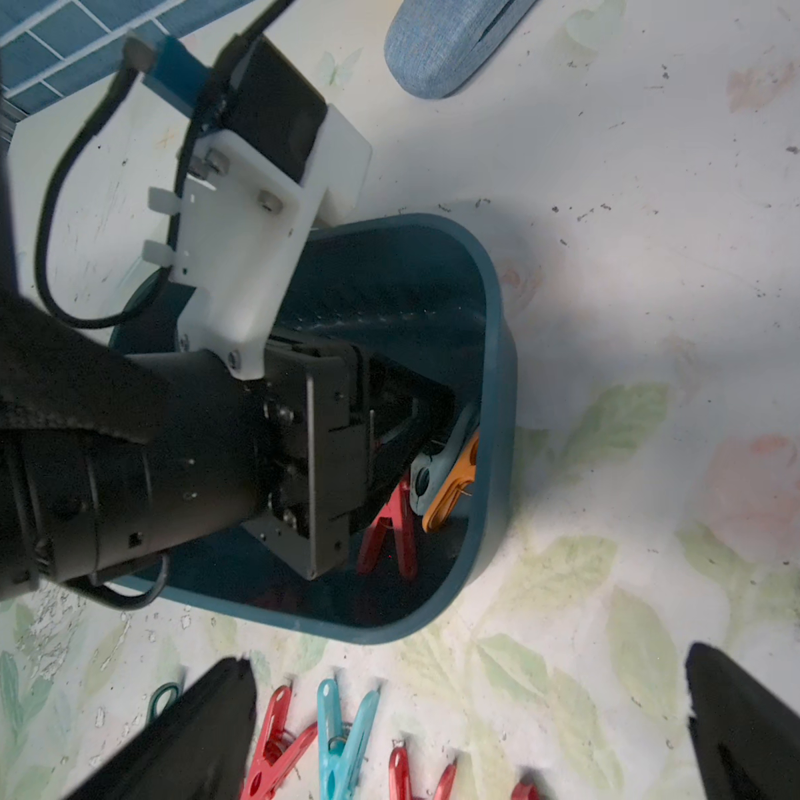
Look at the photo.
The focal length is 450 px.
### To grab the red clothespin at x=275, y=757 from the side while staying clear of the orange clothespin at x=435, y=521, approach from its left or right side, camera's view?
left

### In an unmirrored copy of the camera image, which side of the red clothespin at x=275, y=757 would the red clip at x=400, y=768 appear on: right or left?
right

